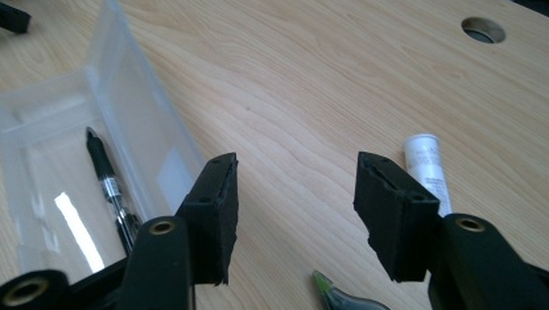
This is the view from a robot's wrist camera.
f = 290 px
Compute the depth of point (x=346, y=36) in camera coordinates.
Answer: About 12.4 inches.
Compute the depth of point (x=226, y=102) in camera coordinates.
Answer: About 10.2 inches.
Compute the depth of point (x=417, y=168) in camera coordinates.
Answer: About 8.2 inches.
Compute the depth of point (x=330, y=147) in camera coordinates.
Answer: About 9.4 inches.
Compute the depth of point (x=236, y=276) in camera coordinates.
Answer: About 7.2 inches.
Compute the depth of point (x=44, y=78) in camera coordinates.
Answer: About 10.5 inches.
